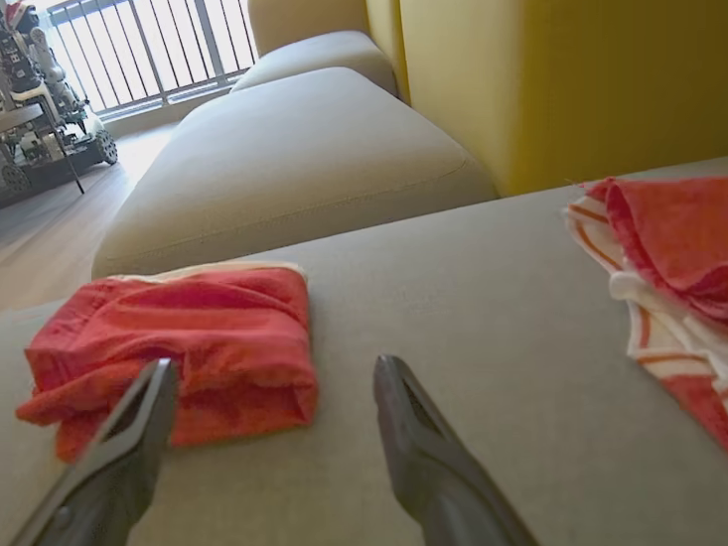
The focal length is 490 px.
What depth would a depth sensor at the camera report for the spot at pixel (609, 470)?
Answer: 199mm or so.
From where this photo was taken, how far away is the spot at pixel (507, 345)?
Answer: Maybe 265mm.
Compute the depth of the spot at pixel (81, 86) in camera coordinates.
Answer: The spot at pixel (81, 86) sits about 3689mm away.
Need depth of the spot at pixel (557, 55) from the camera.
Answer: 576mm.
Looking at this photo, what's the depth of the spot at pixel (270, 210)?
Answer: Roughly 646mm from the viewpoint.
Compute the depth of the spot at pixel (551, 158) in camera coordinates.
Answer: 627mm or so.
The spot at pixel (663, 88) — depth?
Answer: Roughly 575mm from the viewpoint.
